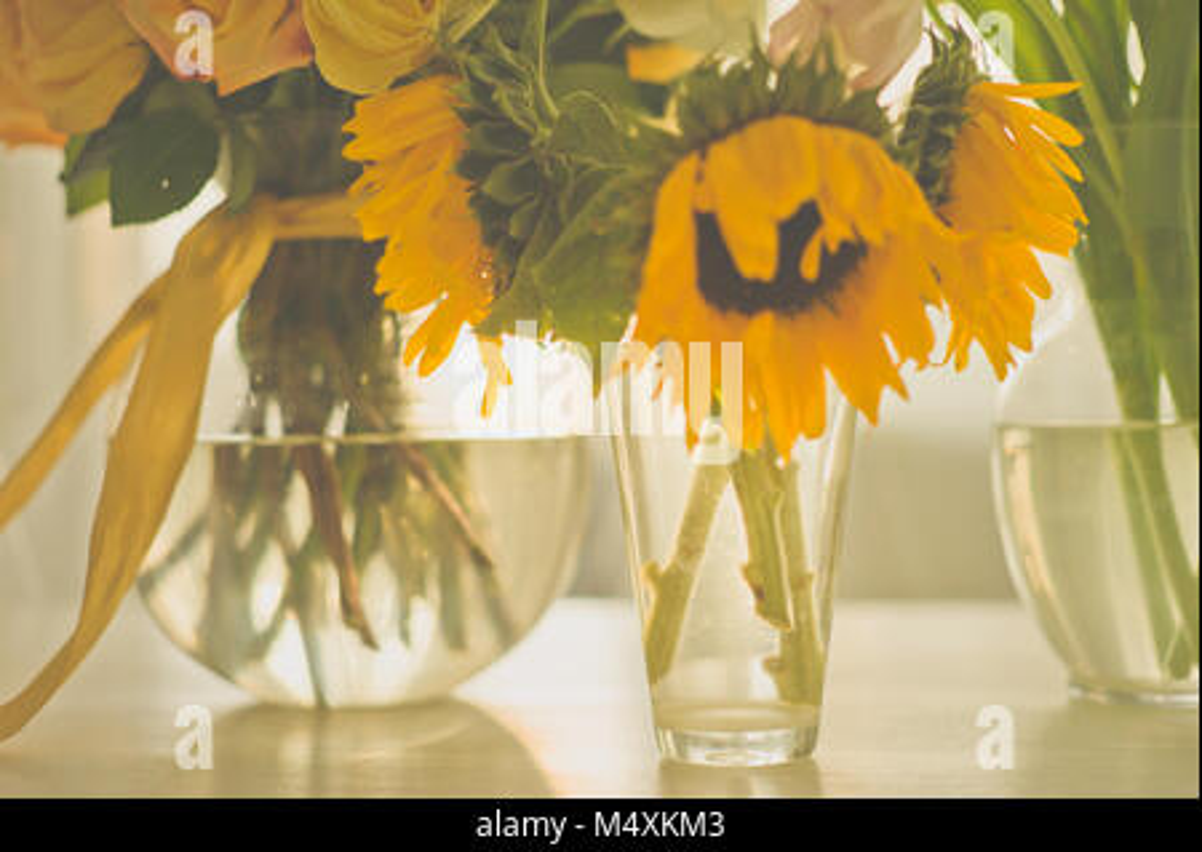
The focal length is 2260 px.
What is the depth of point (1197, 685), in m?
0.934
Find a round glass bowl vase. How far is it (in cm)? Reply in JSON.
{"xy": [353, 506], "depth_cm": 91.6}
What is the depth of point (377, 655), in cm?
92.8
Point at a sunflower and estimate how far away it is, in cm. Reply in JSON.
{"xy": [794, 271], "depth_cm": 74.2}
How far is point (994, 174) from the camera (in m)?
0.779
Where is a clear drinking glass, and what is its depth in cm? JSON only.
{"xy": [733, 583], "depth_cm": 80.2}
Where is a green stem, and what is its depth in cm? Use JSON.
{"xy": [679, 570], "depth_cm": 80.5}
